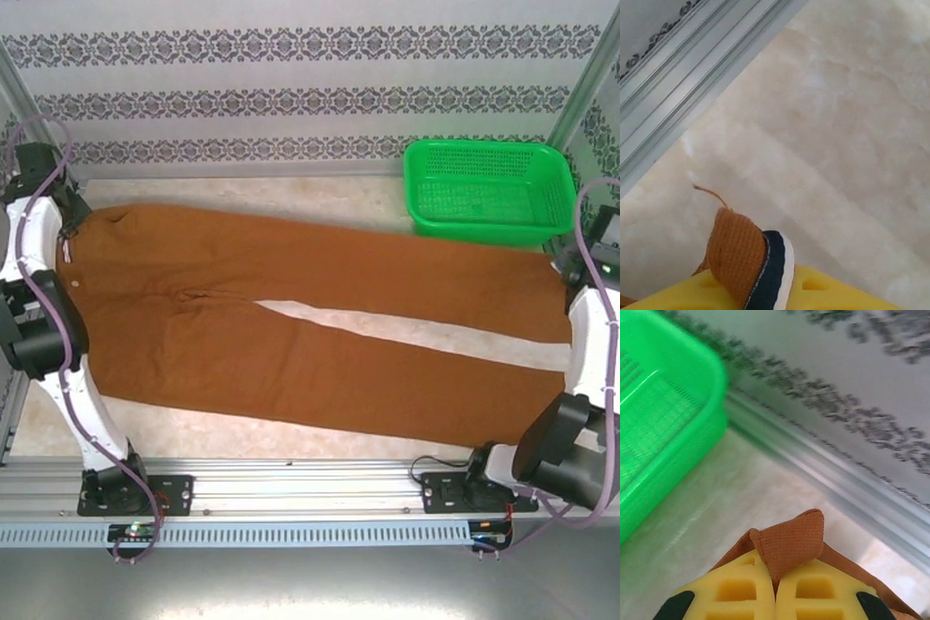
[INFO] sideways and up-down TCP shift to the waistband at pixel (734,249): left by 1 cm, up by 2 cm
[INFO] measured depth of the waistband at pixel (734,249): 7 cm
